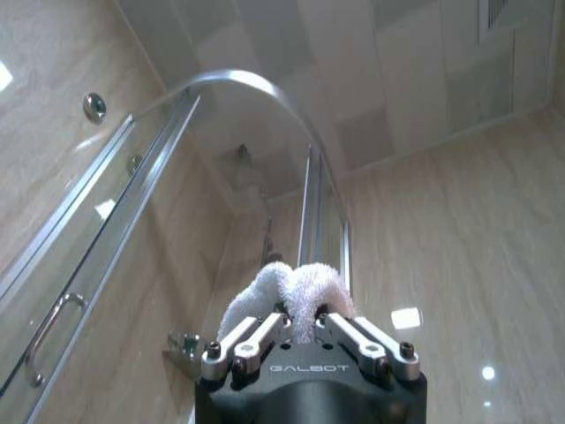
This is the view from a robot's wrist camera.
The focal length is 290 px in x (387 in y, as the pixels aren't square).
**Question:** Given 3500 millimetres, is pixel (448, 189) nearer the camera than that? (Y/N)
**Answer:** Y.

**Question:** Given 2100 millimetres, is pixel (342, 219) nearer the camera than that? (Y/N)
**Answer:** Y.

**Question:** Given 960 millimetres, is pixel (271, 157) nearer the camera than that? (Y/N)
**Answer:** N.

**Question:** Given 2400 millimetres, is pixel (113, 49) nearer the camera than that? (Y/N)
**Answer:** Y.

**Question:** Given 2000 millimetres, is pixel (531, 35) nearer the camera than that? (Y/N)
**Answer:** Y.

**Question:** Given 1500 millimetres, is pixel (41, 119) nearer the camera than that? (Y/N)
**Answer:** Y.

